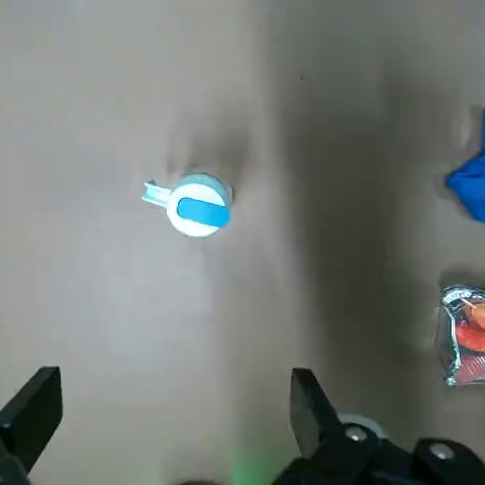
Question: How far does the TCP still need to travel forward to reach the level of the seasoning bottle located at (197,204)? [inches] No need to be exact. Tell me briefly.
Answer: 10 in or so.

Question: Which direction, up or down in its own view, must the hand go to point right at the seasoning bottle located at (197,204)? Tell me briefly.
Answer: Direction: up.

